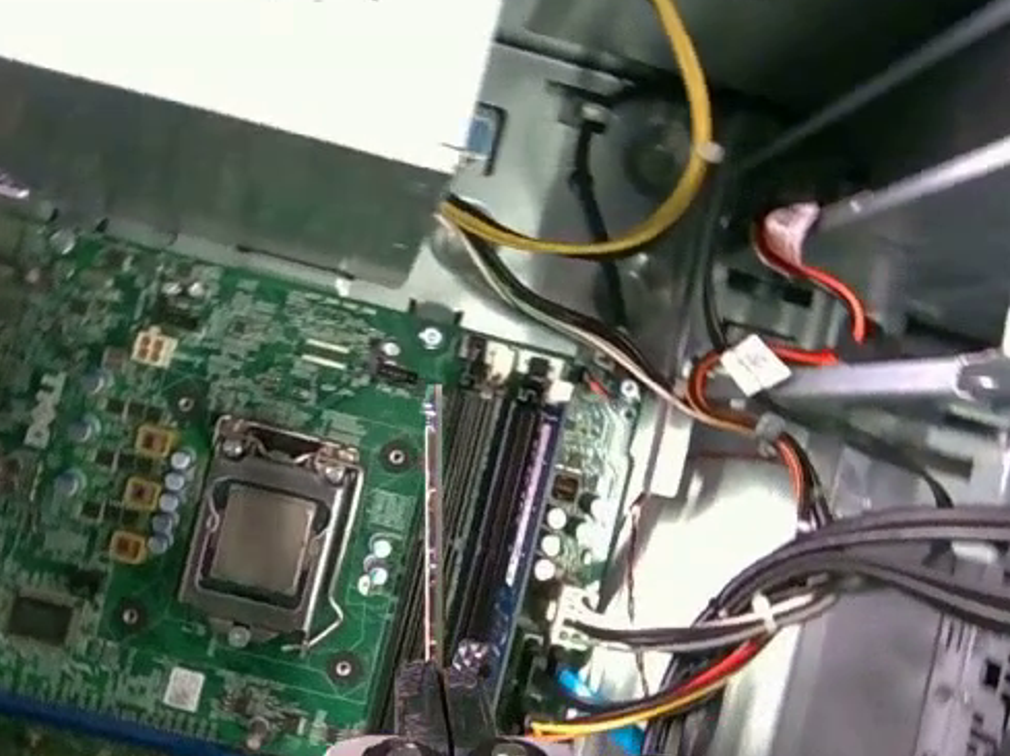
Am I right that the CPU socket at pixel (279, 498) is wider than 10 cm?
No.
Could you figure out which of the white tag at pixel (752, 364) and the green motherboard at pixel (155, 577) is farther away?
The green motherboard.
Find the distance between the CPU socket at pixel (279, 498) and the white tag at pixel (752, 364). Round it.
15 cm.
